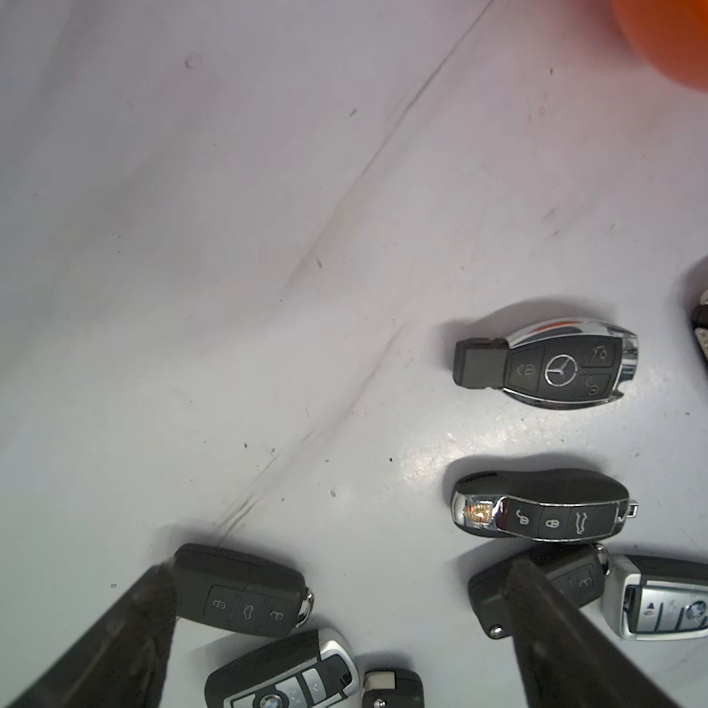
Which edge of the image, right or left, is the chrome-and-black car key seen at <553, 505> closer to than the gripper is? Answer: right
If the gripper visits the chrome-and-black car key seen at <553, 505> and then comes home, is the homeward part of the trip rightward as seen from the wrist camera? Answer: no
